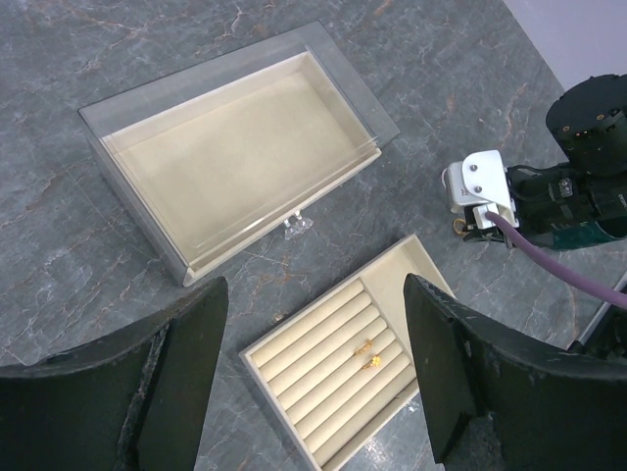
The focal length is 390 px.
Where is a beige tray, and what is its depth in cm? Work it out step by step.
Location: (225, 164)
Opposite edges: (209, 92), (283, 219)
Size in the image = sqrt((283 - 209)^2 + (219 - 92)^2) = 147 px
Physical size: about 13.5 cm
Distance from the camera = focal length * physical size / size in the image = 390 * 13.5 / 147 = 35.8 cm
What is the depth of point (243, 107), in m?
0.38
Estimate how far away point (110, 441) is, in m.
0.07
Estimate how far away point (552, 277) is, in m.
0.54
